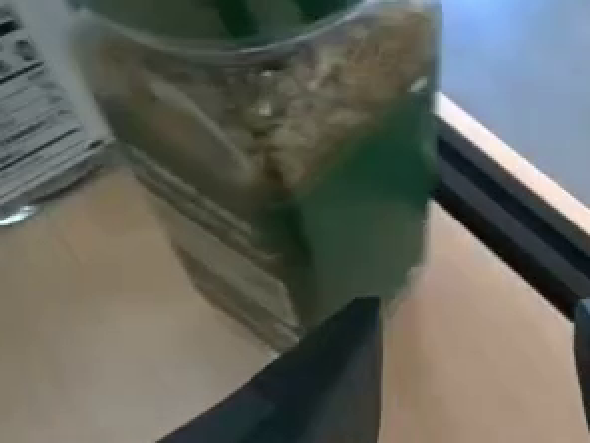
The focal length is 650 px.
1. How far apart are point [391, 114] and point [517, 280] in real space, point to point?
7.6cm
2. What distance is there between point [182, 206] and point [471, 438]?
7.8cm
3. What is the direct line distance between point [68, 180] and point [86, 364]?
5.0cm
4. point [86, 364] further than 40cm from cam
Answer yes or no.
No
5. Estimate how far from the lens point [68, 180] is.
18.3cm
